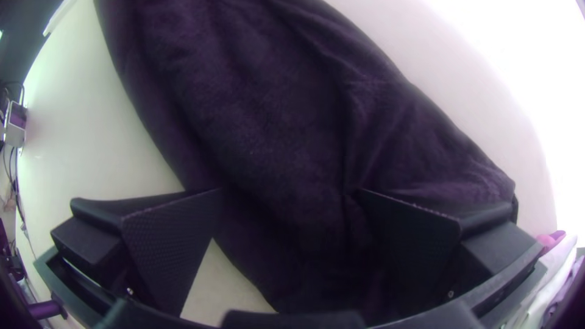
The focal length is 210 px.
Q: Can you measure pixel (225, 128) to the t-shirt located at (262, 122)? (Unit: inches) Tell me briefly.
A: The distance from pixel (225, 128) to the t-shirt located at (262, 122) is 0.8 inches.
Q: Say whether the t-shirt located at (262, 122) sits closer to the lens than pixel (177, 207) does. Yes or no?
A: no
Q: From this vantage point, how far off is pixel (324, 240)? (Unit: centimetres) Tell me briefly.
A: The distance between the lens and pixel (324, 240) is 9.5 centimetres.
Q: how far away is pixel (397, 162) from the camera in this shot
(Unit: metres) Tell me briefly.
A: From where the picture was taken, pixel (397, 162) is about 0.101 metres away.
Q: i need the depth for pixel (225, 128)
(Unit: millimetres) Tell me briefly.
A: In this image, the depth of pixel (225, 128) is roughly 105 millimetres.
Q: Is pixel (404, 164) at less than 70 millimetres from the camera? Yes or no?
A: no
